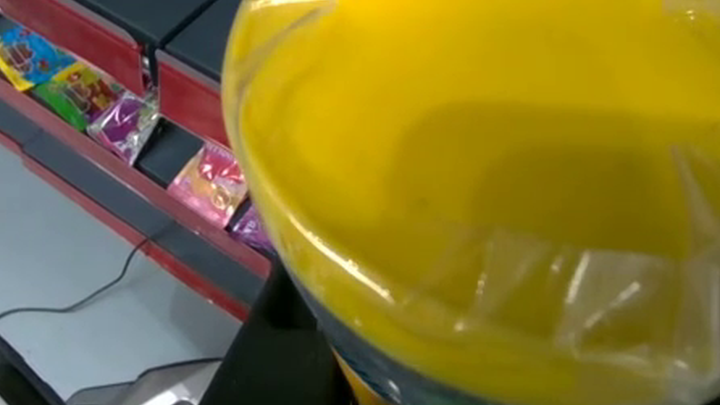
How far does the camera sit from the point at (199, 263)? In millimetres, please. 1166 mm.
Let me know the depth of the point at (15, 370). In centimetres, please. 43.5 cm.
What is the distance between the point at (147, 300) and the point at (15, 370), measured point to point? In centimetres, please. 84.0 cm.
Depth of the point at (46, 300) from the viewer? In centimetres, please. 128.0 cm.
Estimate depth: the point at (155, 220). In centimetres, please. 121.9 cm.
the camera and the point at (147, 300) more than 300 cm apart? Nope.
